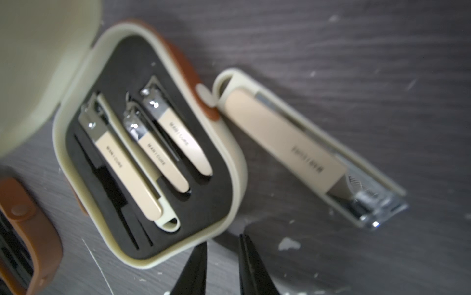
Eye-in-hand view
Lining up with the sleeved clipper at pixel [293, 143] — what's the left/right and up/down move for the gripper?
right by 2.5 centimetres, up by 5.9 centimetres
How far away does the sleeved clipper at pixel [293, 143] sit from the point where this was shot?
6.7 centimetres
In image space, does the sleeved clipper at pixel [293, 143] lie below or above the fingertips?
above
